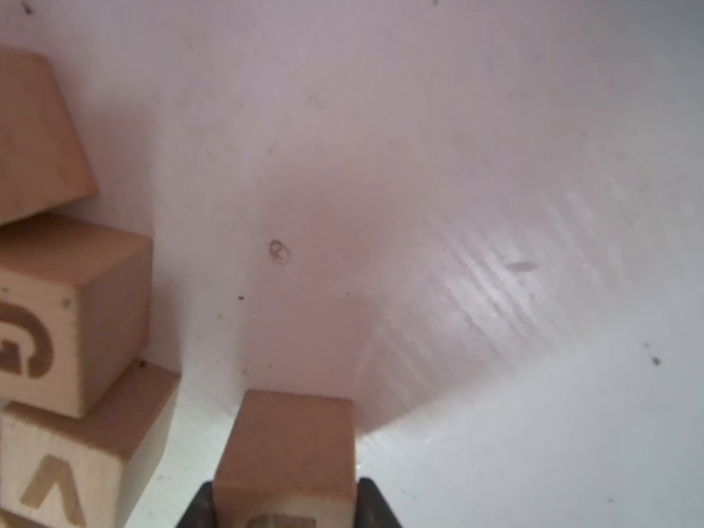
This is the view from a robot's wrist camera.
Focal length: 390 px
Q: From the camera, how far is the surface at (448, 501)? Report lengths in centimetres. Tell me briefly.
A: The estimated depth of the surface at (448, 501) from the camera is 11.6cm.
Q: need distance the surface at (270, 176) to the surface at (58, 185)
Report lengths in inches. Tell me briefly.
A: The segment joining the surface at (270, 176) and the surface at (58, 185) has a length of 1.8in.
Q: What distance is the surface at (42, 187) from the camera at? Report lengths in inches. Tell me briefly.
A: The distance from the camera to the surface at (42, 187) is 2.8in.
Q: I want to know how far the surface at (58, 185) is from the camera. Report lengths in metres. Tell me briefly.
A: The surface at (58, 185) appears at a camera distance of 0.074m.
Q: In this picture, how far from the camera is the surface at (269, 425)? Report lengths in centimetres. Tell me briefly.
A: The range from the camera to the surface at (269, 425) is 9.3cm.
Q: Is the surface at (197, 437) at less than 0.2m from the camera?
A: yes
